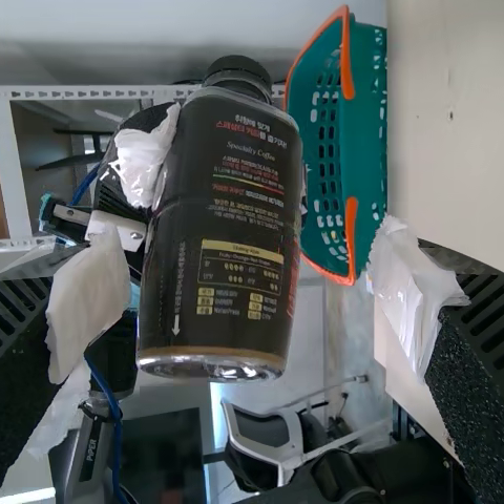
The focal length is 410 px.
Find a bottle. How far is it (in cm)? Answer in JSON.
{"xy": [222, 231], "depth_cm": 16.2}
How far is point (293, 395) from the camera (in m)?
3.057
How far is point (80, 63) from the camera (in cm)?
118.7
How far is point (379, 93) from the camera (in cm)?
54.8
